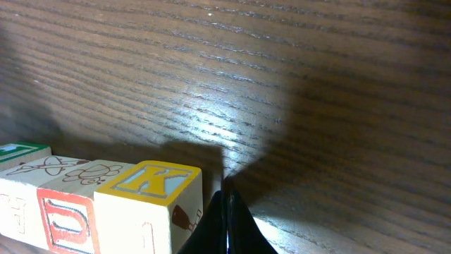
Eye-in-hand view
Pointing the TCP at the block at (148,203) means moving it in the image up.
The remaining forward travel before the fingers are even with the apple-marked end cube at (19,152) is 2.5 cm.
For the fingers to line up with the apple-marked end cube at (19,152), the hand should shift 10.3 cm left.
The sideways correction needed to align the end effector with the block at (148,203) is 2.4 cm left.
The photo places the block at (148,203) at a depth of 7.3 cm.
